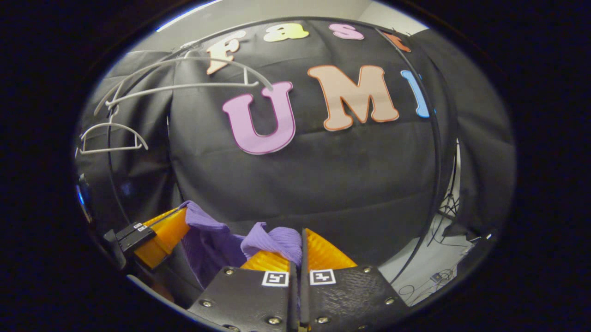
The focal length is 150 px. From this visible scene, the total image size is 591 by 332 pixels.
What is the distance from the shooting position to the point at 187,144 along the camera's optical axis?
1.702ft

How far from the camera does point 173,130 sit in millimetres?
474

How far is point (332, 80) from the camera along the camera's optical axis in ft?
1.495

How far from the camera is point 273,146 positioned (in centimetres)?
54.1

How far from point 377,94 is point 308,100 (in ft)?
0.960

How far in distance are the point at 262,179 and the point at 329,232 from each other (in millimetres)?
368

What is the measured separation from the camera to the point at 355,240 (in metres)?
0.553

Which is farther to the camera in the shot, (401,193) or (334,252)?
(401,193)

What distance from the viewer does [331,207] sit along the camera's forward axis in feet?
1.780

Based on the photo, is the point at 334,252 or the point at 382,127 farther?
the point at 382,127

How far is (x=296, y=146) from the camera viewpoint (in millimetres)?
532

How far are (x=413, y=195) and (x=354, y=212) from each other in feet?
1.012

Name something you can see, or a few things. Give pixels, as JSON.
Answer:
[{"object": "pale floor", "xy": [438, 268]}, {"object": "purple garment", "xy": [273, 241]}]

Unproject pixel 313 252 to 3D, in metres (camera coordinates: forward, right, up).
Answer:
(0.094, 0.013, -0.071)

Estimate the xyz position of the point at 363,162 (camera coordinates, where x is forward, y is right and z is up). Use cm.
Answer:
(51.8, 25.5, 3.0)

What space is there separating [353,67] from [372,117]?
27.4 centimetres

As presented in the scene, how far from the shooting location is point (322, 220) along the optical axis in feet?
1.802

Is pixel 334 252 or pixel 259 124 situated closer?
pixel 334 252
